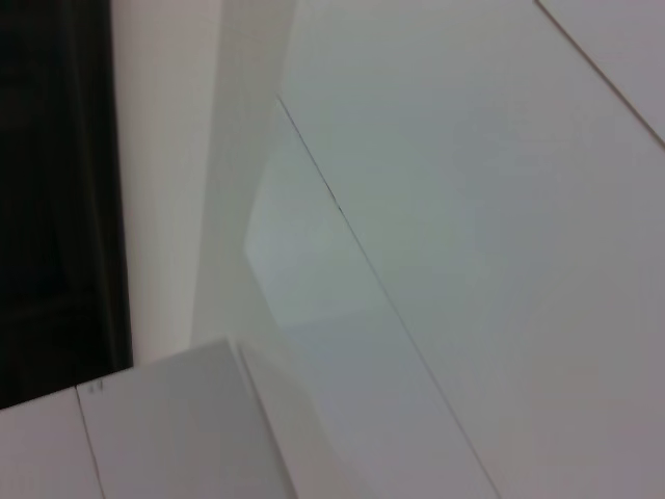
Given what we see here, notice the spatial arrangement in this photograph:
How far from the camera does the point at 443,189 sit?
1.955ft

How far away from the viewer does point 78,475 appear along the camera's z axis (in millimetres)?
1203

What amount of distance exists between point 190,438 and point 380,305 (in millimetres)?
699

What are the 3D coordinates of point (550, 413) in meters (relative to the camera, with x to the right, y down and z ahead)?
(0.183, 0.140, 0.551)

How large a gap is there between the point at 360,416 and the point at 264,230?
342 mm

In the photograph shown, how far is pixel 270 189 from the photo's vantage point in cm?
97.1

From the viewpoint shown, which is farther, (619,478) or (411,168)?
(411,168)

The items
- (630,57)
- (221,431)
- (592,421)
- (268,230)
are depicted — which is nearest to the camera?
(630,57)

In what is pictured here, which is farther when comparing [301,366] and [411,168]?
[301,366]

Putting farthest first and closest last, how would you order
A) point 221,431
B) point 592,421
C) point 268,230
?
point 221,431, point 268,230, point 592,421

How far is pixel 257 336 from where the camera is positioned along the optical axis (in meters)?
1.21

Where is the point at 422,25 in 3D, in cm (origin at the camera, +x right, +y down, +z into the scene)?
(7.4, -20.2, 56.4)

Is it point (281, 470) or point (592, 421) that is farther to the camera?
point (281, 470)

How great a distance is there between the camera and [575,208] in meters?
0.47

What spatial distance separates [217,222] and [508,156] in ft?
2.75

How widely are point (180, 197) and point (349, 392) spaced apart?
2.515ft

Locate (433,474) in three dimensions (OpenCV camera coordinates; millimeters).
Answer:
(112, 264, 751)

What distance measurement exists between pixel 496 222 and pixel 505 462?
0.25m

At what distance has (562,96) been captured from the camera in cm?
45.2

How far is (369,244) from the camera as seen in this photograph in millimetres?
746

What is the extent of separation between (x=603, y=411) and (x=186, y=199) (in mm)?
1110

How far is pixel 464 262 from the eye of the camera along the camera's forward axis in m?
0.60

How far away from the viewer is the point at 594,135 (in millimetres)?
437
